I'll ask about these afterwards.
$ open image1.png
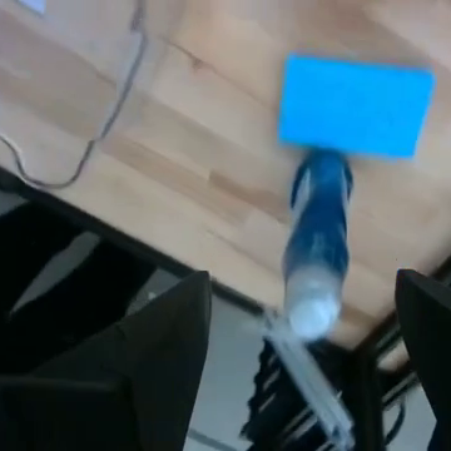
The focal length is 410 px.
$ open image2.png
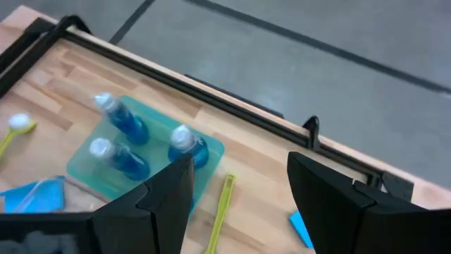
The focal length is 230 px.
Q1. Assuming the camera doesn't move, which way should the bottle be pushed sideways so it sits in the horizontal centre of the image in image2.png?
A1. right

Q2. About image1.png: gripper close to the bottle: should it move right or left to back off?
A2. left

